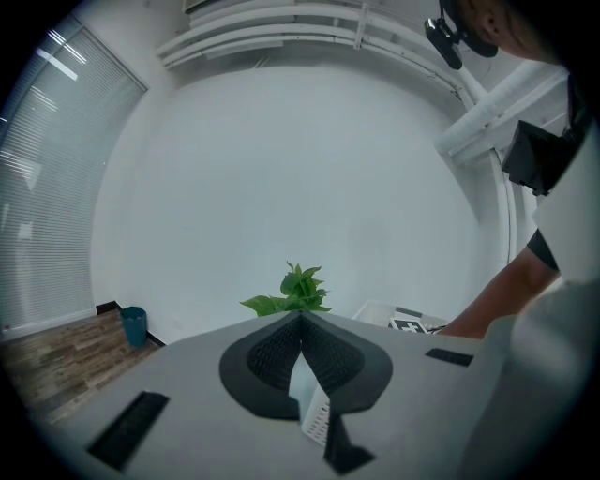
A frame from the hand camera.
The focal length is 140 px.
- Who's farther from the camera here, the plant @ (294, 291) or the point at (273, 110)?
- the point at (273, 110)
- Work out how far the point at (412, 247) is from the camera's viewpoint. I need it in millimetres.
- 688 millimetres
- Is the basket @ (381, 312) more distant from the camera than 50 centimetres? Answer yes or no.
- no
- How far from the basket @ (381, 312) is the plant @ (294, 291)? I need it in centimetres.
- 27.6 centimetres
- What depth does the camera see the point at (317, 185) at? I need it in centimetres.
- 72.2 centimetres
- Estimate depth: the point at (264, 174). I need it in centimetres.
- 73.7 centimetres
